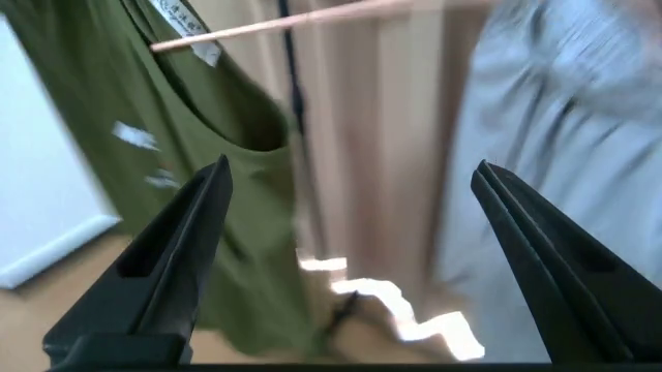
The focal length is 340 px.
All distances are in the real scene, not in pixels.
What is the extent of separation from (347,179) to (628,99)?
717mm

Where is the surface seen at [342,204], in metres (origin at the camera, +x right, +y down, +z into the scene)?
(0.036, 0.046, 1.008)

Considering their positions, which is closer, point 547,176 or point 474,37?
point 547,176

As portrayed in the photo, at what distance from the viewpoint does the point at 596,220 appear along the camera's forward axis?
29.3 centimetres

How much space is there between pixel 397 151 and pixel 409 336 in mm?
640

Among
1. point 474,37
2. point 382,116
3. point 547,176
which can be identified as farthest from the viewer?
point 382,116

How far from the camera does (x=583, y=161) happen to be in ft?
0.980

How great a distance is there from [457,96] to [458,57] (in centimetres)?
7.2

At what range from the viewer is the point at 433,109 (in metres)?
0.606

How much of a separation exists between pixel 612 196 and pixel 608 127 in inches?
2.26

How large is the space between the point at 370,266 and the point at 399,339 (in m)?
0.258

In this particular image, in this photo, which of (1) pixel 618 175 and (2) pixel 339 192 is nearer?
(1) pixel 618 175

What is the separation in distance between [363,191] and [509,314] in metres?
0.550

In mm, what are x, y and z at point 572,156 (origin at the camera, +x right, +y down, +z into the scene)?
(227, -31, 312)

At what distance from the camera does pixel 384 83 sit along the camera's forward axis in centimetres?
73.7

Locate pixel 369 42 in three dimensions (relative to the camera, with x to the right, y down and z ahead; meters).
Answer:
(0.083, -0.313, 0.712)

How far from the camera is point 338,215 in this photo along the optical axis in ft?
3.419

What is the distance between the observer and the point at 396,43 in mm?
655

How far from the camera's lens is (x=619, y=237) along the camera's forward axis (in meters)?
0.285

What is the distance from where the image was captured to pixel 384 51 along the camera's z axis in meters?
0.692

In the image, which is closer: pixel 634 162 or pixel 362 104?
pixel 634 162

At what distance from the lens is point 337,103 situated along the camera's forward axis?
2.614ft

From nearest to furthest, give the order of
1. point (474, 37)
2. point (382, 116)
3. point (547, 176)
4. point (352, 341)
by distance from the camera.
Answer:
1. point (547, 176)
2. point (474, 37)
3. point (382, 116)
4. point (352, 341)
